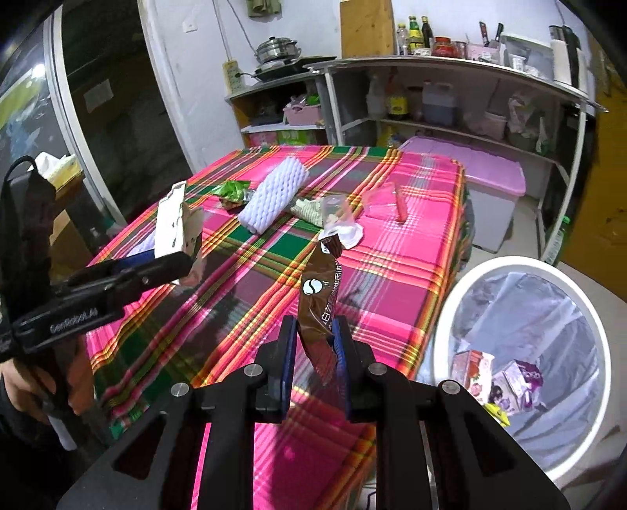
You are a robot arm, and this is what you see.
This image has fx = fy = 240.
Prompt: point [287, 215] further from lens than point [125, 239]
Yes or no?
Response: no

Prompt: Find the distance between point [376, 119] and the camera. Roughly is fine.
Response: The range from the camera to point [376, 119] is 1054 mm.

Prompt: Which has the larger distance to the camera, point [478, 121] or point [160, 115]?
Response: Of point [478, 121] and point [160, 115], the one farther from the camera is point [160, 115].

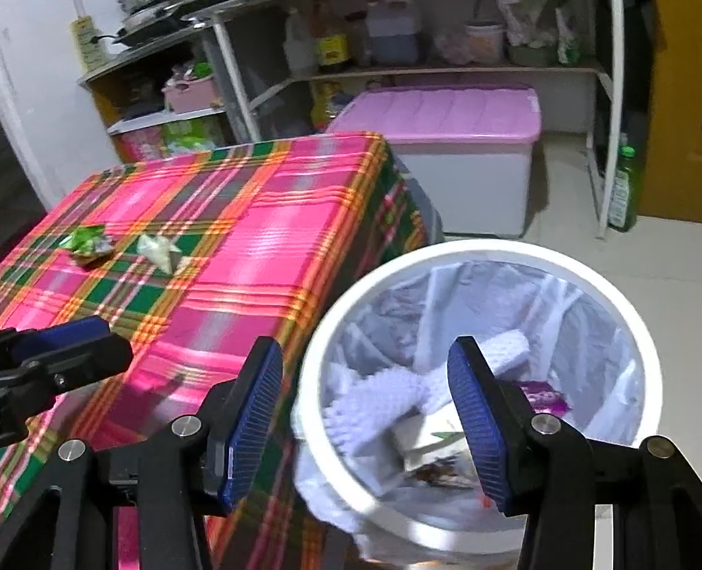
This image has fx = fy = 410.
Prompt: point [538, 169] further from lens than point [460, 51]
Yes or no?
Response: yes

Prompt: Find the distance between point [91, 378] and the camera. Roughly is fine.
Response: The range from the camera to point [91, 378] is 146 mm.

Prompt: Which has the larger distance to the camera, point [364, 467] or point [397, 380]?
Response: Of point [364, 467] and point [397, 380], the one farther from the camera is point [397, 380].

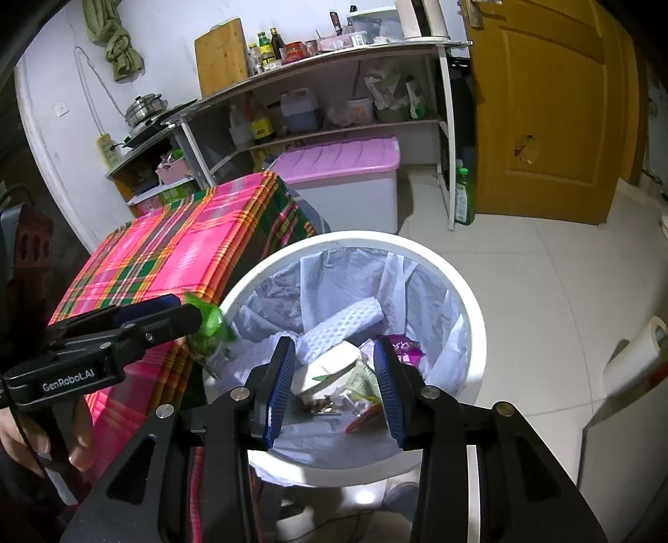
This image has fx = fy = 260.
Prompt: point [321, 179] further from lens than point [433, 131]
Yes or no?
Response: no

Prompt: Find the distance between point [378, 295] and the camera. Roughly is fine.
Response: The range from the camera to point [378, 295] is 303 mm.

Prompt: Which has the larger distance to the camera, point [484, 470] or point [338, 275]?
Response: Of point [484, 470] and point [338, 275], the one farther from the camera is point [338, 275].

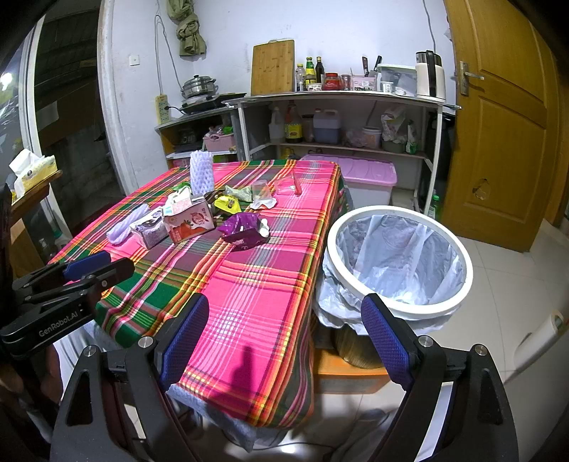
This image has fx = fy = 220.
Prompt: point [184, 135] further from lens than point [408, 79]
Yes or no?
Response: yes

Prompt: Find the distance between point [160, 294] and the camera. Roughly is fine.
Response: The range from the camera to point [160, 294] is 225 mm.

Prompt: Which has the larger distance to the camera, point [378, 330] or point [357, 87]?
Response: Of point [378, 330] and point [357, 87], the one farther from the camera is point [357, 87].

